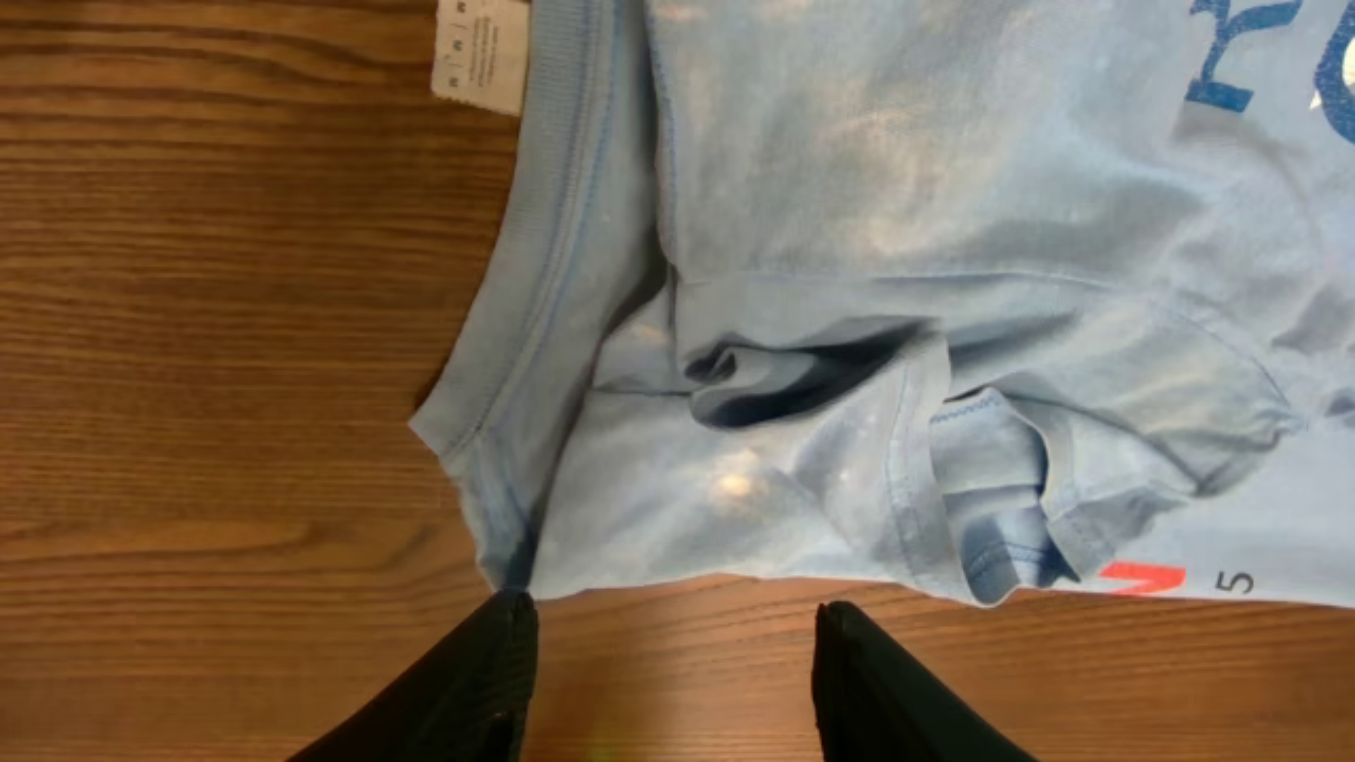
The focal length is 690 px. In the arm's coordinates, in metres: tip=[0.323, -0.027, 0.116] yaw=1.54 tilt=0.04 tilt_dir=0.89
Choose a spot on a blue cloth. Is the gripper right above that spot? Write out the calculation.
Blue cloth: pixel (911, 329)
Going straight down, the gripper lands at: (666, 306)
Offset right in the image ≈ 0.074 m
Offset up in the image ≈ -0.008 m
Image right, in the arm's axes = (cos(yaw), sin(yaw)) = (cos(1.54), sin(1.54)) = (0.031, 1.000)
Image up, in the arm's axes = (-sin(yaw), cos(yaw)) = (-1.000, 0.031)
Move = offset right × image right + offset up × image up = 0.074 × (0.031, 1.000) + (-0.008) × (-1.000, 0.031) = (0.010, 0.074) m
New position = tip + move = (0.323, -0.027) + (0.010, 0.074) = (0.333, 0.047) m
Distance to move = √(0.010² + 0.074²) = 0.075 m
Lined up (within 0.02 m)? 0.075 ≥ 0.02, so no
